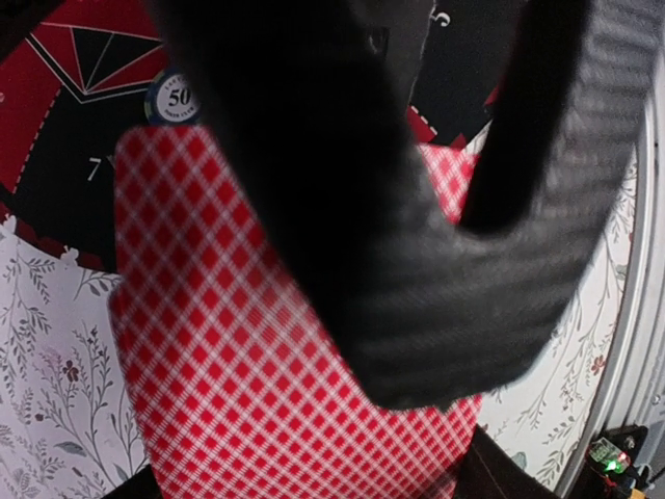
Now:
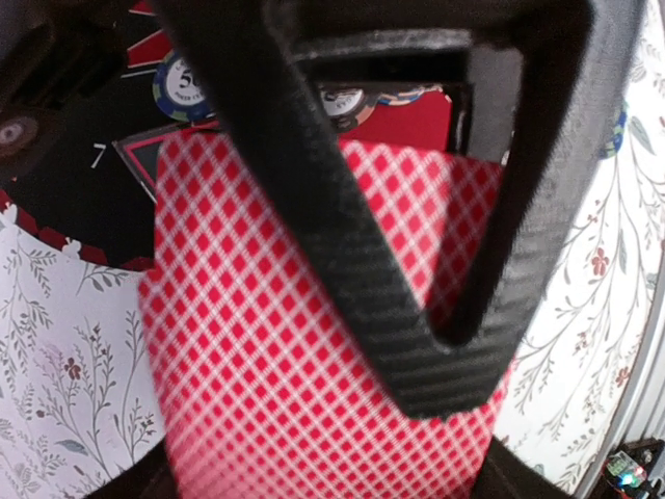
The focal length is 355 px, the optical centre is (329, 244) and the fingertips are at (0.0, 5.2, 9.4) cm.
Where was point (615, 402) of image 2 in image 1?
[593, 390]
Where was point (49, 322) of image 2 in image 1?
[48, 327]
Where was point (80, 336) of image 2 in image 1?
[78, 339]
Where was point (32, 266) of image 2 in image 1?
[31, 274]
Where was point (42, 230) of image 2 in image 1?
[40, 239]
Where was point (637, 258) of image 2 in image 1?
[605, 250]
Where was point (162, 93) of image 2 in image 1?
[153, 110]
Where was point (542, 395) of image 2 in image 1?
[518, 385]
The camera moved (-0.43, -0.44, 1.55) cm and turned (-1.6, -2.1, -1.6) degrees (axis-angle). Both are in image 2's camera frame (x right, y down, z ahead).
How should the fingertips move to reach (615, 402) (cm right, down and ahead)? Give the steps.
Match in image 1: (593, 390)
Lens distortion: too large to triangulate
Depth ≈ 17.9 cm
Right of the camera ≈ 20.5 cm
Down from the camera ≈ 11.3 cm
From the fingertips = (right, down, depth) - fingertips = (20.5, 11.3, 17.9) - (0.0, 5.2, 9.4) = (20.5, 6.1, 8.5) cm
Would closing now pinch that exact spot? no
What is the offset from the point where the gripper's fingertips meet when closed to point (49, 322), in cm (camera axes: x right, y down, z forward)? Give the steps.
Match in image 1: (48, 327)
Lens distortion: too large to triangulate
Depth ≈ 16.7 cm
Right of the camera ≈ -17.2 cm
Down from the camera ≈ 4.8 cm
From the fingertips = (right, down, depth) - fingertips = (-17.2, 4.8, 16.7) - (0.0, 5.2, 9.4) = (-17.2, -0.4, 7.3) cm
Would closing now pinch that exact spot? no
